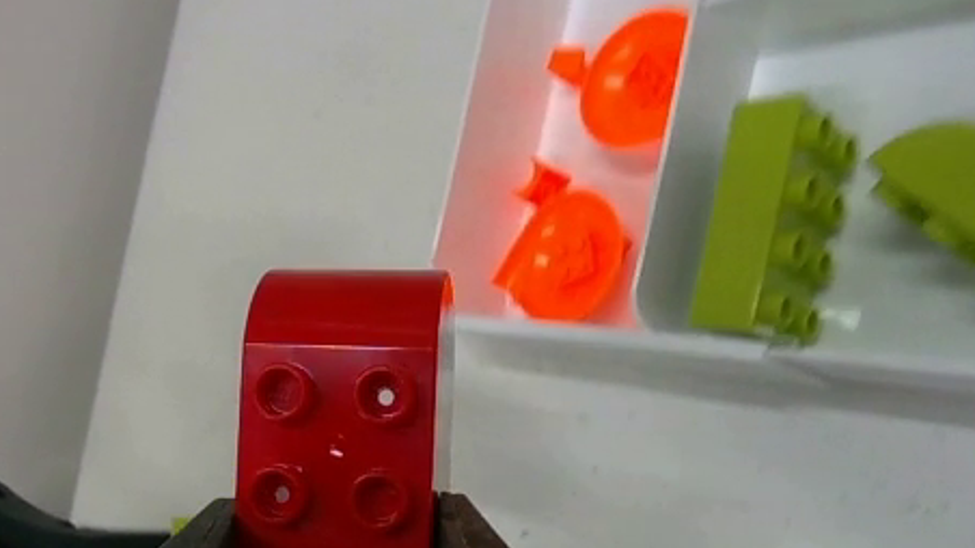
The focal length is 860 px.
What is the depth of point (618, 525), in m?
0.28
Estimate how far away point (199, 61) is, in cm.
61.5
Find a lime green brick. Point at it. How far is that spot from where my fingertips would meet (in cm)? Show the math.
Where the fingertips would meet: at (343, 513), depth ~ 14.9 cm
Lime green brick: at (788, 160), depth ~ 21.9 cm
Forward = object depth - fingertip depth = 21.9 - 14.9 = 7.0 cm
Right of the fingertips ~ 11.3 cm
Down from the fingertips ~ -8.2 cm
Total distance = sqrt(forward**2 + right**2 + down**2) = sqrt(7.0**2 + 11.3**2 + (-8.2)**2) = 15.6 cm
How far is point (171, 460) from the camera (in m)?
0.55
